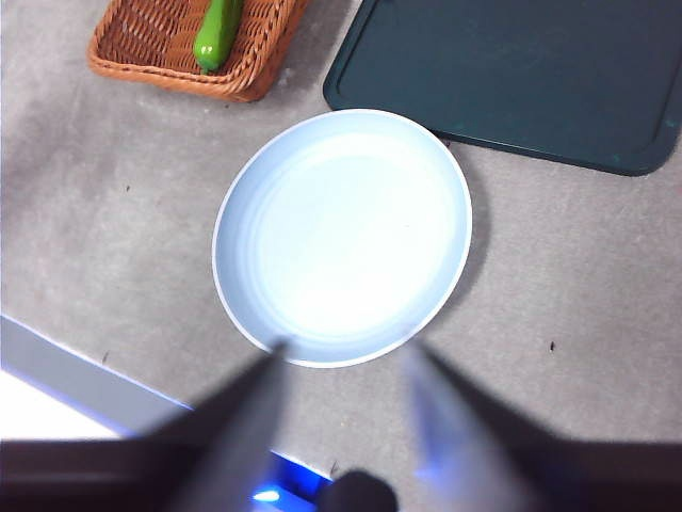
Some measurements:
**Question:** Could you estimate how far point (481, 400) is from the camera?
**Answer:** 9.4 centimeters

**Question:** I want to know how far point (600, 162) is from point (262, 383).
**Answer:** 30.5 centimeters

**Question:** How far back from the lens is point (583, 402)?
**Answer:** 28.7 centimeters

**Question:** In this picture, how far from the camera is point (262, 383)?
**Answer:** 9.9 centimeters

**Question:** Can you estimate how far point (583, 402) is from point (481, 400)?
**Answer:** 23.2 centimeters

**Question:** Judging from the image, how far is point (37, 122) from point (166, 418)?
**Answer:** 37.3 centimeters

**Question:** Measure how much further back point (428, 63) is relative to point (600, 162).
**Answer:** 7.0 centimeters

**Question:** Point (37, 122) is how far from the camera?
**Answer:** 53.1 centimeters

